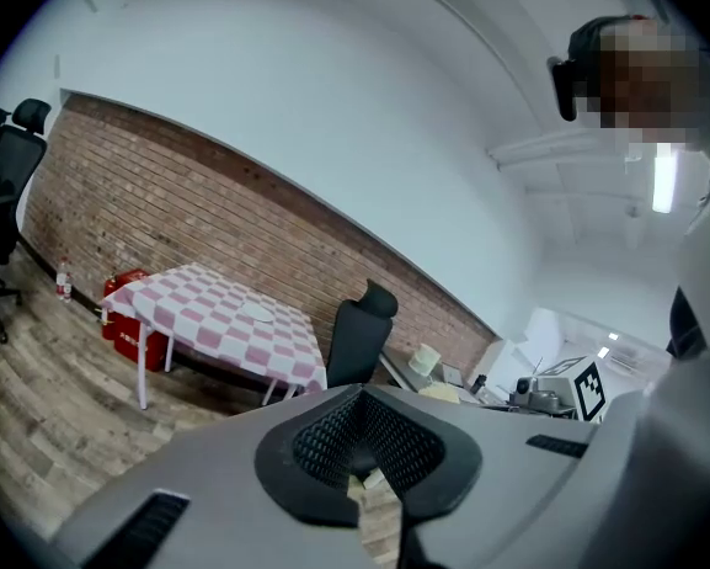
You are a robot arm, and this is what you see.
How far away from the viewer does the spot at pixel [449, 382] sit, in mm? 1332 millimeters
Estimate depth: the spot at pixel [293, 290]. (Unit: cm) 119 centimeters
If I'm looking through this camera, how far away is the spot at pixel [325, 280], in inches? 49 inches
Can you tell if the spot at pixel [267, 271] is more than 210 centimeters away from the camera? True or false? false
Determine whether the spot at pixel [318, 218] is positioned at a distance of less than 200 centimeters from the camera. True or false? true
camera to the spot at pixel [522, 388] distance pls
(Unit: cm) 16 centimeters
